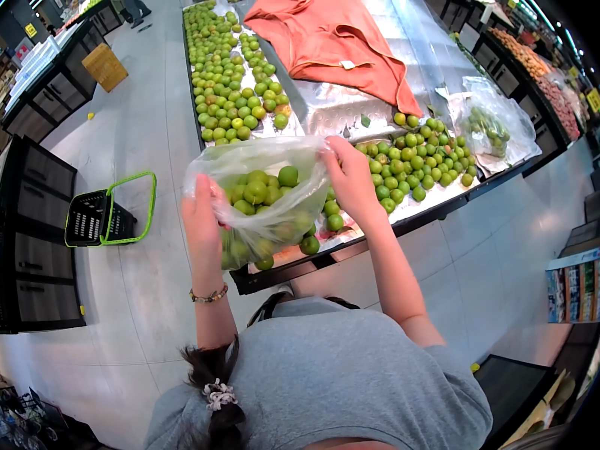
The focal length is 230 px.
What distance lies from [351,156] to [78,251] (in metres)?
2.398

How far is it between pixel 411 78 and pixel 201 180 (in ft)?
2.320

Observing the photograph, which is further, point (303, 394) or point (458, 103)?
point (458, 103)

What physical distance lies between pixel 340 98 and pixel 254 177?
35.5 centimetres

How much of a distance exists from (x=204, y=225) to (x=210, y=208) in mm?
21

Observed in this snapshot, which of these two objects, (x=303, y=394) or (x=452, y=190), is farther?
(x=452, y=190)

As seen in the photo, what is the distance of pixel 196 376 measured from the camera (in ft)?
0.580

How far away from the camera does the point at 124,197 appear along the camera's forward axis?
163.4 centimetres

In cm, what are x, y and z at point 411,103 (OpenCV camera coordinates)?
(34.6, -36.3, 57.1)

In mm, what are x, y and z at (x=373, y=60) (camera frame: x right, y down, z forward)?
(225, -468, 519)

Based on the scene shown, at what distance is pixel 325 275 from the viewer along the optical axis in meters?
1.489

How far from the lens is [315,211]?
0.399m

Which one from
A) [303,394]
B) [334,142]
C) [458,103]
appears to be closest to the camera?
[303,394]

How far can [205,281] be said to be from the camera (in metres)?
0.275

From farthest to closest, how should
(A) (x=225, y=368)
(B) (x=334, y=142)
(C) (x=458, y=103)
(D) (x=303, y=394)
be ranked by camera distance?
(C) (x=458, y=103), (B) (x=334, y=142), (A) (x=225, y=368), (D) (x=303, y=394)

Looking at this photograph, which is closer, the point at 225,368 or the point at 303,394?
the point at 303,394

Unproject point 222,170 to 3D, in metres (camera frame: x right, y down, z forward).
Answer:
(-0.111, -0.079, 0.315)

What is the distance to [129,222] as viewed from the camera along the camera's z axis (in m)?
1.370

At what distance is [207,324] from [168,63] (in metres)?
3.115

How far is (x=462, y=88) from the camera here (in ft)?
1.988

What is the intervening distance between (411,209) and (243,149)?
0.444 meters

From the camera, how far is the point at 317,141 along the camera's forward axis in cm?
29.3

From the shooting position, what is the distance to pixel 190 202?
0.257 metres
